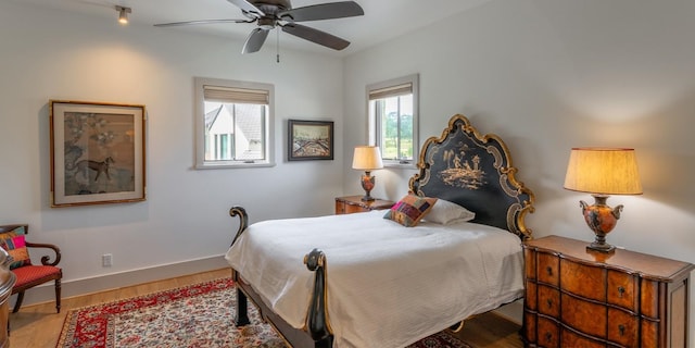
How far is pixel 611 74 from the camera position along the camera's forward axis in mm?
2490

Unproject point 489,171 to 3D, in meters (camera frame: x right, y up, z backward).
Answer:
(1.24, 0.02, -3.20)

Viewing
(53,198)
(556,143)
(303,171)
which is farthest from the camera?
(303,171)

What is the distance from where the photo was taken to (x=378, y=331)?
1.98m

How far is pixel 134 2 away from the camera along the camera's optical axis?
10.8 ft

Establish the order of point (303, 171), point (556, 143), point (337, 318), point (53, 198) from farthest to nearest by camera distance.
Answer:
point (303, 171) > point (53, 198) > point (556, 143) > point (337, 318)

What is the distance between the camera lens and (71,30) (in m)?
3.54

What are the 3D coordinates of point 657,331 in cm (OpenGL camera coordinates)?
(160, -81, -190)

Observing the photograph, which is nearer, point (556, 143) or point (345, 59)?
point (556, 143)

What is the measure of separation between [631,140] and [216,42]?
4112 millimetres

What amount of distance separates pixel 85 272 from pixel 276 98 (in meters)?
2.83

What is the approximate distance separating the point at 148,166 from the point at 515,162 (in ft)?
12.1

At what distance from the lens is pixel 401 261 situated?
7.27ft

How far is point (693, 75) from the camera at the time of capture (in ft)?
7.04

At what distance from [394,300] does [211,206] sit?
299 centimetres

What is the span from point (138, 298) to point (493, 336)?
10.6 feet

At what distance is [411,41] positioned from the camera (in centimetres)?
411

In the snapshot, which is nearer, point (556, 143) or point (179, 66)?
point (556, 143)

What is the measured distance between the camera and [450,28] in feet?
12.0

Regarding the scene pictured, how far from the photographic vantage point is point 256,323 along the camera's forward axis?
3045 mm

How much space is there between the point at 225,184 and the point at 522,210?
3261 mm

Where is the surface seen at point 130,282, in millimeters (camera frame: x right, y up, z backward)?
(-2305, -1150, -3906)
